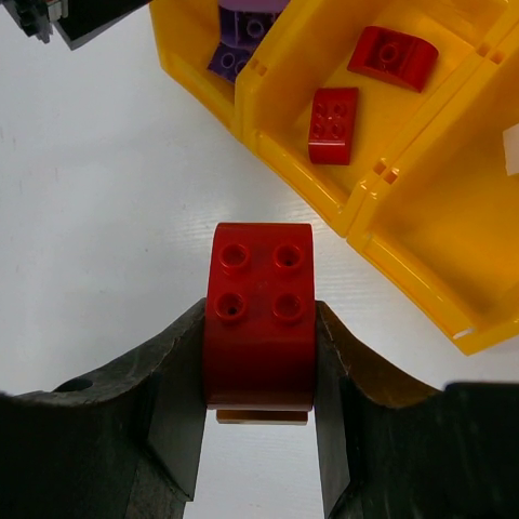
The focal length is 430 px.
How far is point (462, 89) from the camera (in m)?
0.247
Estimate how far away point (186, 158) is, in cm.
41.8
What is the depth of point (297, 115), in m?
0.362
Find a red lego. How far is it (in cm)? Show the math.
Pixel: (390, 56)
Opposite edges: (356, 46), (432, 69)
Span in the image = √((432 − 356)² + (69 − 46)²) = 79 px
True span ≈ 6.0 cm
Distance from the camera = focal length × true span / span in the image = 430 × 6.0 / 79 = 32.7 cm
